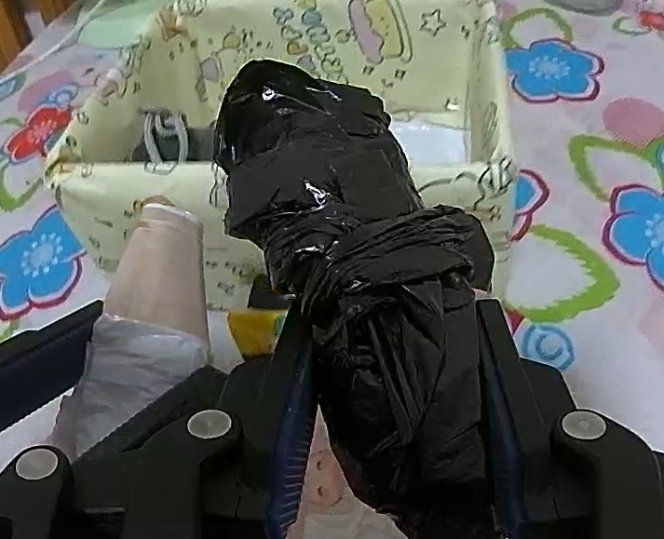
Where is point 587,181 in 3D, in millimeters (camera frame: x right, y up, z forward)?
(148, 48, 308)

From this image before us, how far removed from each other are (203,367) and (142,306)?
2.2 centimetres

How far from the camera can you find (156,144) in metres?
0.258

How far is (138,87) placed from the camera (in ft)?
0.938

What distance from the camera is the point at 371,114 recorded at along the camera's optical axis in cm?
13.5

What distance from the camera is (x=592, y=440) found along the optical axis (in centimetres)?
7.4

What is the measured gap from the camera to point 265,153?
0.400 feet

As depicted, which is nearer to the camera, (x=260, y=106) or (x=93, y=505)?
(x=93, y=505)

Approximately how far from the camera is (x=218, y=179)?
0.206 meters

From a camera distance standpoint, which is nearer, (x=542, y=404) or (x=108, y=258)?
(x=542, y=404)

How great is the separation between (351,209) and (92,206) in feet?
0.495

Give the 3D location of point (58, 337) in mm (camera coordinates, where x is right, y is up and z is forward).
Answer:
(-68, -19, 131)

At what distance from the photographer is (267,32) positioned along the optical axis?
313mm

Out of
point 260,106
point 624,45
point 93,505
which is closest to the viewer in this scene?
point 93,505

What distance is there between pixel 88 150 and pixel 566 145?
27.4 centimetres

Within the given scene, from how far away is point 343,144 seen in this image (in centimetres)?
12.3

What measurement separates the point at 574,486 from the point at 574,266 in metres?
0.223

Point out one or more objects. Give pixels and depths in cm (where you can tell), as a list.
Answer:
- black roll [345,223]: 11.1 cm
- box [471,198]
